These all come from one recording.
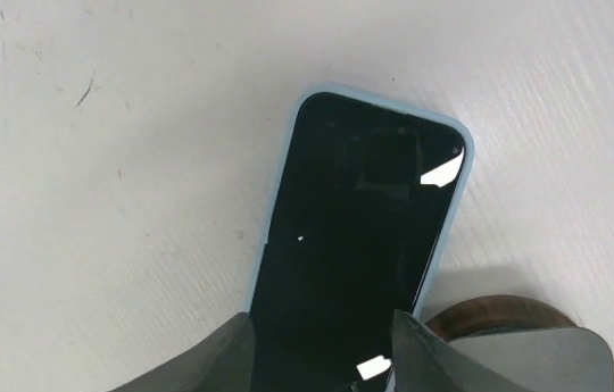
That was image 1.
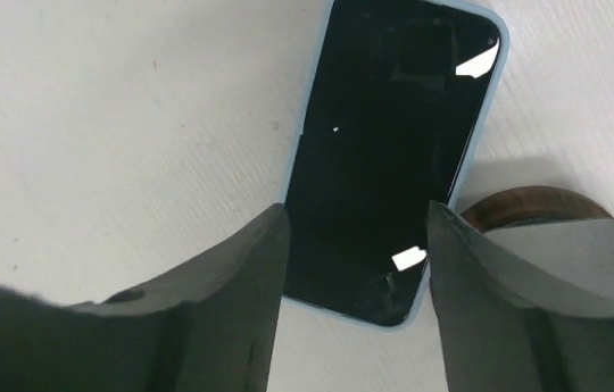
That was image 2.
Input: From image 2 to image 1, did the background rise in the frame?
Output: No.
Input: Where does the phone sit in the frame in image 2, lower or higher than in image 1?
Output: Higher.
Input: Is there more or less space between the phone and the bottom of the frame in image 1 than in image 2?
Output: Less.
